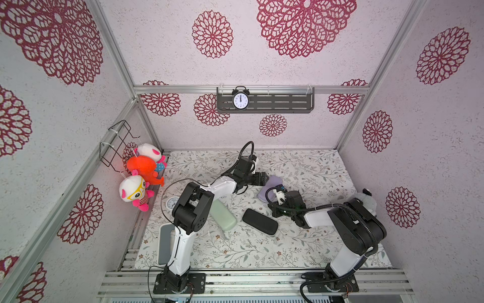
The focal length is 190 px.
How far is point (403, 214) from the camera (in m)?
0.79
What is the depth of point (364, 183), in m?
1.04
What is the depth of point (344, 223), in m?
0.50
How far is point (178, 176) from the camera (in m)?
1.11
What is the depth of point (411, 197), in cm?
75.6
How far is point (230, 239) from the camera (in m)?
0.87
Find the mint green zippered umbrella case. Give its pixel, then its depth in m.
(225, 219), 0.910 m
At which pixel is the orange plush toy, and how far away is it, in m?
(140, 165), 0.916 m
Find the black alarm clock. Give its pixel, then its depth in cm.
(241, 101), 92.0 cm
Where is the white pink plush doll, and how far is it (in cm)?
(146, 149), 96.1 cm
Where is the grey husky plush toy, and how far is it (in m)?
(365, 196), 0.777 m
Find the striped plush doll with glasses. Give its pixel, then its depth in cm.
(132, 188), 81.3 cm
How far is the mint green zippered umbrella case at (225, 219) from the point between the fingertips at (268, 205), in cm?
22.9
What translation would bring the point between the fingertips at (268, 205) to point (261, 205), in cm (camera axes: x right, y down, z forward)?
-3.5, 0.6, 1.6
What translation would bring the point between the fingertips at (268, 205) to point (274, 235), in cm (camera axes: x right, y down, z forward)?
1.5, 11.8, -10.5
